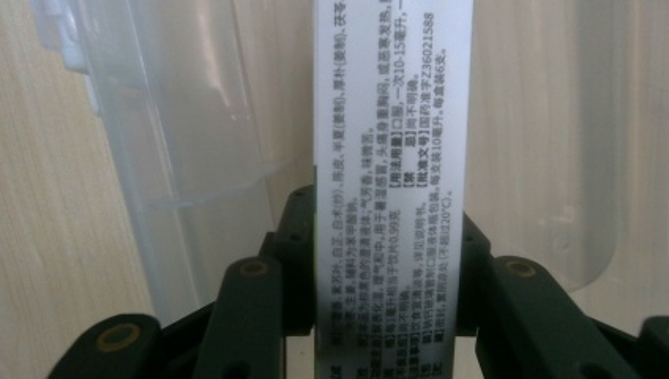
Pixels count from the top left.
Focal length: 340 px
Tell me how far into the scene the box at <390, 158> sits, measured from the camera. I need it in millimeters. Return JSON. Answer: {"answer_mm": 65}
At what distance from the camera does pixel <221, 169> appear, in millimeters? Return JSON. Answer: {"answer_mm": 172}
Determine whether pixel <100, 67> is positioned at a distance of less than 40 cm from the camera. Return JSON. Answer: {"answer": true}
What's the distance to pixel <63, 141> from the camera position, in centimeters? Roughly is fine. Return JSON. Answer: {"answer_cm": 17}
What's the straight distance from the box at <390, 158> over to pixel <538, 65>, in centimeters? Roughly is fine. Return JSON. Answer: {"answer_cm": 15}
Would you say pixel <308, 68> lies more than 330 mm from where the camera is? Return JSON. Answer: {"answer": false}
